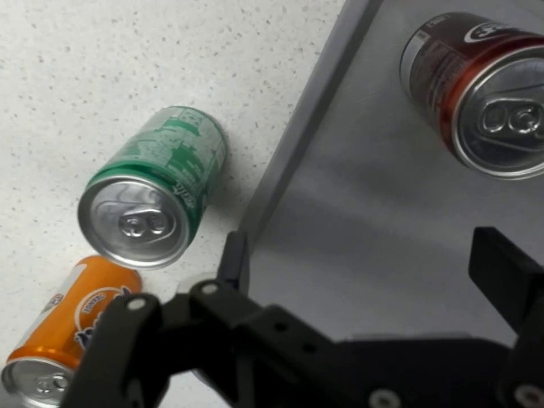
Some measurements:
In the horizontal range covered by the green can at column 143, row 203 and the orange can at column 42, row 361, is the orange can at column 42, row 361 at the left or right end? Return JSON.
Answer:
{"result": "left"}
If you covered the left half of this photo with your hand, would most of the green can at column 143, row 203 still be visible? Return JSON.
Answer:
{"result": "no"}
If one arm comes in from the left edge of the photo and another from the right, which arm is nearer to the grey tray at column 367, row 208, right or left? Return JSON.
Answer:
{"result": "right"}
